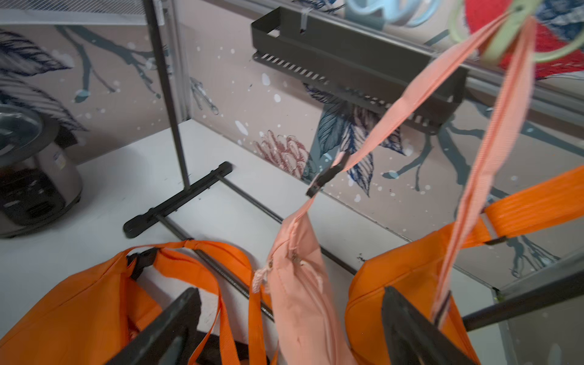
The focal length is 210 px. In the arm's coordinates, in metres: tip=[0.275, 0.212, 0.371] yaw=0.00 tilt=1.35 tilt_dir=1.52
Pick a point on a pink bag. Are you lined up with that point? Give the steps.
Pink bag: at (300, 300)
Where the gripper would land, going straight down: below the picture
Gap right in the picture ≈ 0.052 m
Gap up in the picture ≈ 0.083 m
Picture right, in the arm's axes = (cos(yaw), sin(yaw)) = (cos(0.00), sin(0.00)) = (1.000, 0.000)
Picture up, in the arm's axes = (-sin(yaw), cos(yaw)) = (0.000, 1.000)
Move = gap right * picture right + gap up * picture up = 0.052 * (1.000, 0.000) + 0.083 * (0.000, 1.000) = (0.052, 0.083) m
Target = tip + move = (0.275, 0.212) + (0.052, 0.083) = (0.327, 0.295) m
Length of the move = sqrt(0.052^2 + 0.083^2) = 0.098 m
Lined up (within 0.02 m)? 0.098 >= 0.02, so no
